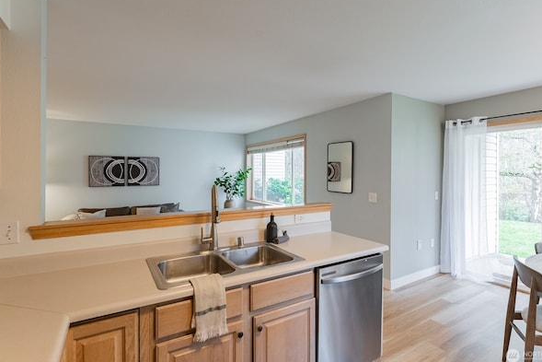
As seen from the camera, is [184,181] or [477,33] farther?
[184,181]

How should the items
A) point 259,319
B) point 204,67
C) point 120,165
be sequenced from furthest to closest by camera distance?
point 120,165 → point 204,67 → point 259,319

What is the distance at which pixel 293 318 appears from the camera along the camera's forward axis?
5.26 feet

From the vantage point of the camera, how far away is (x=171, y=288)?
128cm

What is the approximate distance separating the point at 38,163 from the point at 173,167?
4545mm

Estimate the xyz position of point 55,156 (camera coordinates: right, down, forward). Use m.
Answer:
(-3.81, -0.44, 4.94)

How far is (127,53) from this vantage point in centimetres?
222

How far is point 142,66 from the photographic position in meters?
2.49

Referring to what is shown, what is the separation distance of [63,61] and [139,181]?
3438 millimetres

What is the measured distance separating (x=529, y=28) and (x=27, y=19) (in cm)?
301

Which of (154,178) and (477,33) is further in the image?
(154,178)

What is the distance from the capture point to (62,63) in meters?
2.41

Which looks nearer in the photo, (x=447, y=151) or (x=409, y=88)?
(x=409, y=88)

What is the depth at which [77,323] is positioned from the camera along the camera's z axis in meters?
1.11

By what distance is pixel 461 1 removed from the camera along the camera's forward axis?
1.47 metres

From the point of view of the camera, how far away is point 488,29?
1.76 metres

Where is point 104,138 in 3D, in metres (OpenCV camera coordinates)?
(-3.15, -0.81, 5.25)

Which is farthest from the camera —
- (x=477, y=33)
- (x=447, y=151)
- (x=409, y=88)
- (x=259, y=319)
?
(x=447, y=151)

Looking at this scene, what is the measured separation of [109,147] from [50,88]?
2.26m

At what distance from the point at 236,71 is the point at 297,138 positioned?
239 cm

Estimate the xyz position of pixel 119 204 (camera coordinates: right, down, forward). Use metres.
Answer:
(-2.95, 0.46, 5.41)

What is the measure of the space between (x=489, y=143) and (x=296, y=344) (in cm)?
345

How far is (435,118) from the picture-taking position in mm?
3655
